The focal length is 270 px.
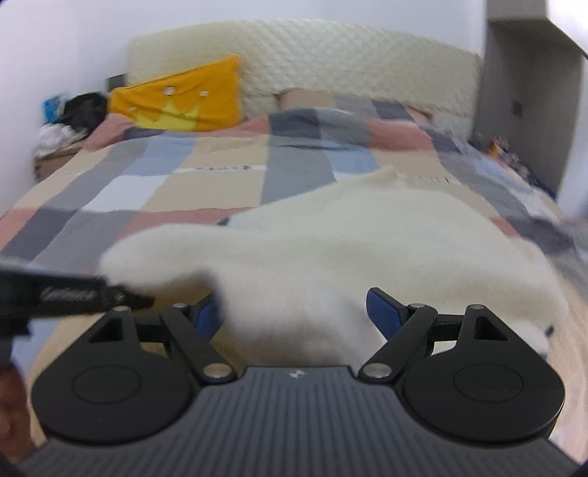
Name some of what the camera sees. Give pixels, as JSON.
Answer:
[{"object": "nightstand", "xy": [54, 164]}]

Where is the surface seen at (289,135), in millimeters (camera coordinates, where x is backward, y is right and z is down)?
(-838, -31, -290)

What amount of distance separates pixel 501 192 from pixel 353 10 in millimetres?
1040

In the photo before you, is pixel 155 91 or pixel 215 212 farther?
pixel 155 91

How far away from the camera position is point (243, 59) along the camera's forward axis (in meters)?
1.006

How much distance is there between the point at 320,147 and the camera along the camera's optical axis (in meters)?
0.812

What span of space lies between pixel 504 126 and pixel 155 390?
5.766 feet

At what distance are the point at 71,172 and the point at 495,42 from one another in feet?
6.572

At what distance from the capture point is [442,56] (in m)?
0.991

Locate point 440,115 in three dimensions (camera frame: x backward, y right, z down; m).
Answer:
(-1.118, 0.689, -0.538)

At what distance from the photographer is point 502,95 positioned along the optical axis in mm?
1067

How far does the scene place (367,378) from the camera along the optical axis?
0.177ft

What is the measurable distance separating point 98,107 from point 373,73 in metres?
1.344

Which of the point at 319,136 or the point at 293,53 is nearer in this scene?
the point at 319,136

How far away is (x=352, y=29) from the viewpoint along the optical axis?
0.956 metres

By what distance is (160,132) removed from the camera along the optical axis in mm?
873

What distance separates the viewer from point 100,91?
1.089 meters

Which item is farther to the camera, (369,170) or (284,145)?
(284,145)
